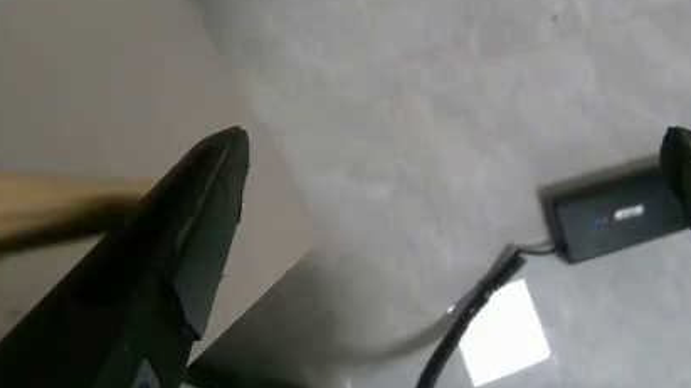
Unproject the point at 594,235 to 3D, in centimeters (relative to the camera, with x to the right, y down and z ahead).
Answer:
(32.8, 5.6, 69.6)

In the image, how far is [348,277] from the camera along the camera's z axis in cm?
74.2

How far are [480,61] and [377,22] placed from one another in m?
0.153

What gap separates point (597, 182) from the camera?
2.350 feet

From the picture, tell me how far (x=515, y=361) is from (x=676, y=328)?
23.5 cm

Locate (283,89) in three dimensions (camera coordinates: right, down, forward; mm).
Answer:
(-82, -141, 749)

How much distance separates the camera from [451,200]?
73.8 cm

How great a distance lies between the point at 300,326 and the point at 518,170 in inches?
14.13

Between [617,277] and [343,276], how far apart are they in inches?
14.70

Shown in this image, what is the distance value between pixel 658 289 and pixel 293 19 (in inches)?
24.73

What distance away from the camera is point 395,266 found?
0.741m

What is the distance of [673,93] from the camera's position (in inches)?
28.44

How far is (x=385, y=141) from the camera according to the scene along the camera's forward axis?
2.440 ft

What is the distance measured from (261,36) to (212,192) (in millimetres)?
693

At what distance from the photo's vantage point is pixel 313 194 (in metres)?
0.746

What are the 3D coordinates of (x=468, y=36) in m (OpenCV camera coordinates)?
(0.173, -0.223, 0.748)

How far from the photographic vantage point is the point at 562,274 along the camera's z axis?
0.725 metres

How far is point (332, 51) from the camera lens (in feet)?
2.472
